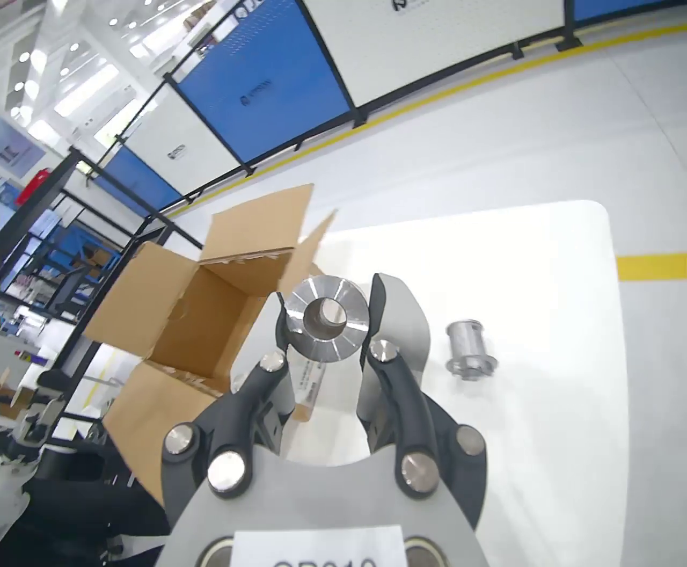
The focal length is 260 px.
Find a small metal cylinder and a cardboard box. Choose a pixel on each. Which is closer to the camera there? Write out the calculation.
Small metal cylinder: at (470, 363), depth ≈ 30.2 cm
Cardboard box: at (187, 315), depth ≈ 54.5 cm
Compare the depths: 30.2 < 54.5
Closer to the camera: small metal cylinder
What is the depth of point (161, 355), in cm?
50.5
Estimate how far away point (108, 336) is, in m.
0.462
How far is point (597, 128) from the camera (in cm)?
108.1
